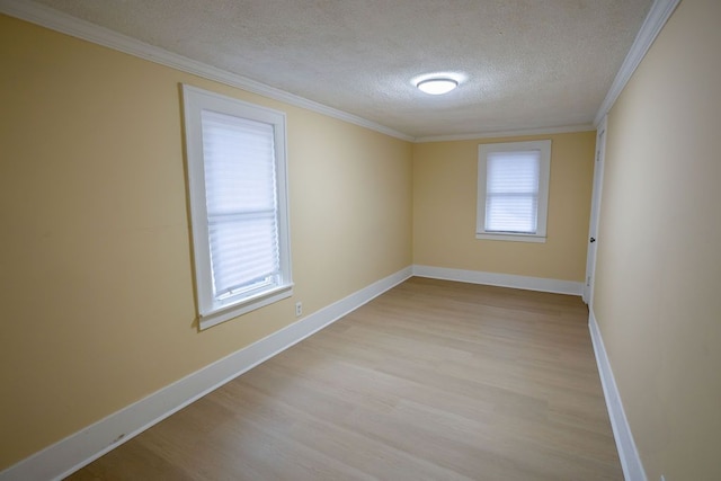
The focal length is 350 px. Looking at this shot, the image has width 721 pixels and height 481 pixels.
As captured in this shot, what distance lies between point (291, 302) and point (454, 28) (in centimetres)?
257

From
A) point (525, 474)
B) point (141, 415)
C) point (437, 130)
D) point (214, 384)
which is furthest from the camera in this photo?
point (437, 130)

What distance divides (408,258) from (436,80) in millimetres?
3565

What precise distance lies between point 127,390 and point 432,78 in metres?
2.95

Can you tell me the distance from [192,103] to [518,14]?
79.9 inches

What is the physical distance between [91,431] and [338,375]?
159 centimetres

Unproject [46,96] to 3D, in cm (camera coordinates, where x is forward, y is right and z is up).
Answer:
(171, -155, 71)

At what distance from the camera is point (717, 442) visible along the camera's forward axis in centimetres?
99

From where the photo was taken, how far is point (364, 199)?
14.5ft

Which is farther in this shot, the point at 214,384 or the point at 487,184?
the point at 487,184

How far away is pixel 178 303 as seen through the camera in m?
2.37

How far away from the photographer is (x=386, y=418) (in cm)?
228

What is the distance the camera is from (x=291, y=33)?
1.91 m

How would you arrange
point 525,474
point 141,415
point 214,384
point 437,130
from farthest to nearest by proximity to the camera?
point 437,130, point 214,384, point 141,415, point 525,474

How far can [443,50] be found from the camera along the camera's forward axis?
2129 millimetres

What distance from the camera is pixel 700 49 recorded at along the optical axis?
1.28m

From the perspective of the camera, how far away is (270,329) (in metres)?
3.13

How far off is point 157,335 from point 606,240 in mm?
3622

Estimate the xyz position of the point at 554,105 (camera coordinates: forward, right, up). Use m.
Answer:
(3.51, 1.97, 1.37)

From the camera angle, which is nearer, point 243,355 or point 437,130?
point 243,355

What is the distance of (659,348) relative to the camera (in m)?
1.51

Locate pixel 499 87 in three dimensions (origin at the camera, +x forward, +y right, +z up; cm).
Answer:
(289, 116, 128)

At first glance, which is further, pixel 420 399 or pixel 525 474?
pixel 420 399
